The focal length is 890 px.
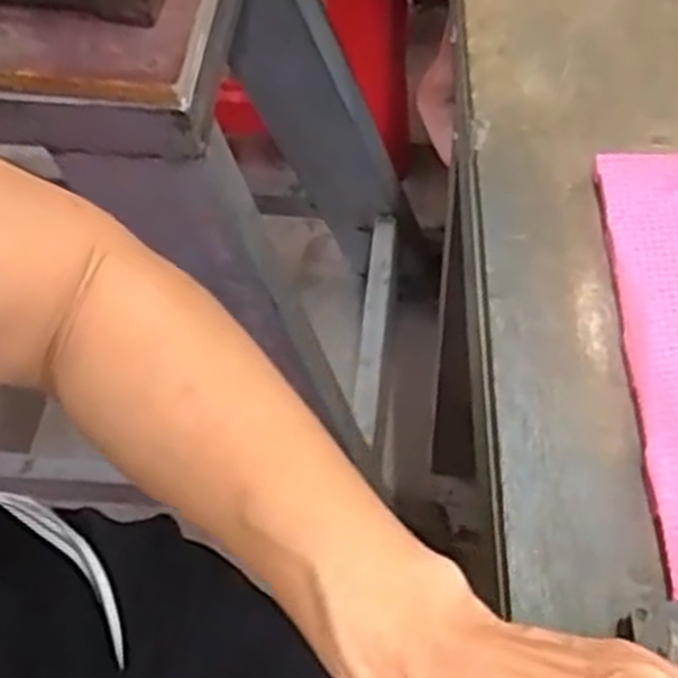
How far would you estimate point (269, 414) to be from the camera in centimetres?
33.4

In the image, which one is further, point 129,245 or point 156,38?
point 156,38

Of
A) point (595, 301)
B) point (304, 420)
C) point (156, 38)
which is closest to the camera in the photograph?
point (304, 420)

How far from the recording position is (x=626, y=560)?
337 mm

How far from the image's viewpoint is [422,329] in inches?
46.70

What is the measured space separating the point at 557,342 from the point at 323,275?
2.943 ft

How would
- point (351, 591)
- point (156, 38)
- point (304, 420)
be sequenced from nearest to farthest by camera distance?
point (351, 591), point (304, 420), point (156, 38)

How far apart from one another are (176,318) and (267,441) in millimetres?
62

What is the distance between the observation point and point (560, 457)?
36.3 centimetres

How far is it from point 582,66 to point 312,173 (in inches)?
23.90

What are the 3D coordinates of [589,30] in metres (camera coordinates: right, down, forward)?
(0.140, -0.172, 0.477)

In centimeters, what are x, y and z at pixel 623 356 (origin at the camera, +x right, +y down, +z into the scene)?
(12.4, 0.7, 37.6)

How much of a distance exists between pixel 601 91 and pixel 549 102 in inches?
1.14

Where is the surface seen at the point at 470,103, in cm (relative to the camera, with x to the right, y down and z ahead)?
(7.0, -12.5, 46.0)

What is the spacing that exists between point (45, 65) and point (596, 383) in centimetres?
37.0

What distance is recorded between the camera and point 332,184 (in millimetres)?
1052

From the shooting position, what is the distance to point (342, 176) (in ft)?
3.38

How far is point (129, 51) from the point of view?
0.54m

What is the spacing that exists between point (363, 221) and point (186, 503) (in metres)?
0.80

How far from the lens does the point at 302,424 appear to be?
0.34 metres

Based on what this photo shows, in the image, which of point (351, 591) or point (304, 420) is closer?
point (351, 591)

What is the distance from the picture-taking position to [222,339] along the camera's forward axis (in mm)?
352
